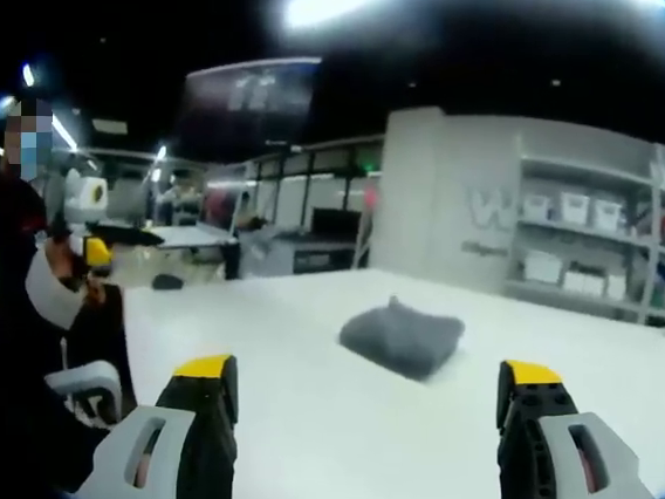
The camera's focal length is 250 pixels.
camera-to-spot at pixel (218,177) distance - 33.4 in
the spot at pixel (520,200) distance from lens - 71.5 in
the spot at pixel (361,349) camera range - 15.9 in
